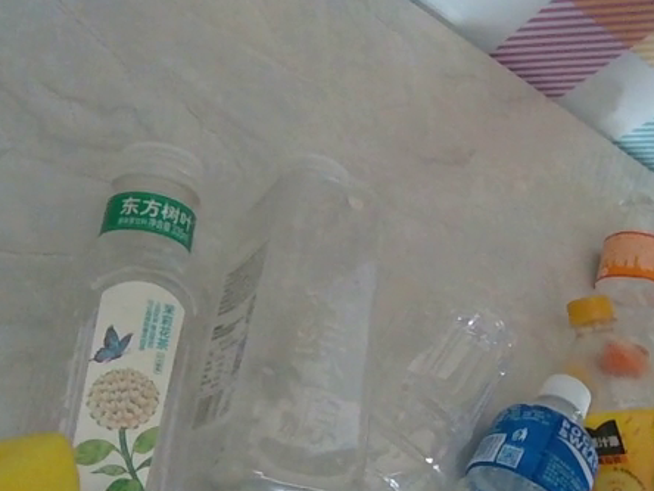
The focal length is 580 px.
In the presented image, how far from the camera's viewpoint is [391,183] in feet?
1.290

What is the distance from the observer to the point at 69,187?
0.285m

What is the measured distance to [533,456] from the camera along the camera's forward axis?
0.298 meters

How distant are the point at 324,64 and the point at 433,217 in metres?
0.131

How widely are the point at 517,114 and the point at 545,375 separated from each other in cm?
23.0

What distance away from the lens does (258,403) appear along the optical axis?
21.0 cm

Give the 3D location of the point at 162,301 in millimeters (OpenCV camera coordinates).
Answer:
(-64, 22, 229)

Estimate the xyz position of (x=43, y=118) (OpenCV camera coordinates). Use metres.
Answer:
(-0.139, -0.062, 0.291)

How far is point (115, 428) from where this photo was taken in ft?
0.671

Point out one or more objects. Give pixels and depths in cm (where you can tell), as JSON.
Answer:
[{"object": "blue-label bottle", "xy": [531, 456], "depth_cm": 29.8}, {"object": "clear bottle", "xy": [302, 345]}, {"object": "green-label bottle", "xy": [140, 331], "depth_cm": 22.0}]

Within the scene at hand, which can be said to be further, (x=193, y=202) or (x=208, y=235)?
(x=208, y=235)

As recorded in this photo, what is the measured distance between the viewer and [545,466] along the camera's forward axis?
0.964 ft

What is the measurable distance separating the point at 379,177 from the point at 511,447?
18.8 cm

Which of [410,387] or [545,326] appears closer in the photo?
[410,387]

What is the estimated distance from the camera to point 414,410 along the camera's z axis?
338 mm

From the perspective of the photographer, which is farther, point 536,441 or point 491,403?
point 491,403

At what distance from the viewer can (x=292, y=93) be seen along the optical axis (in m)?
0.377

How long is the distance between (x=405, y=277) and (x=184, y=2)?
0.220 metres
